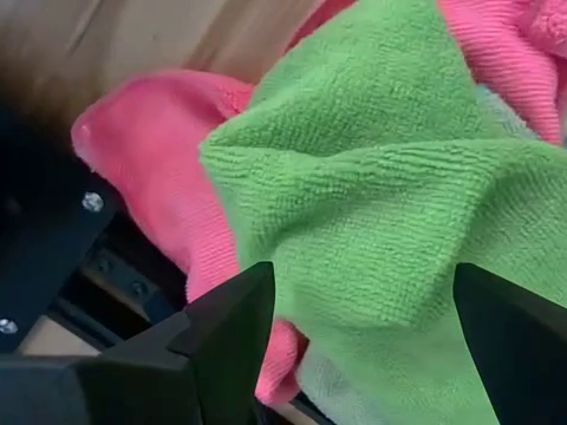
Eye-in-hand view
Is the green cloth at pixel (383, 188) farther from the left or right edge of the photo?

left

Would nudging the camera rightward bring the green cloth at pixel (383, 188) closer to the middle of the view?

yes

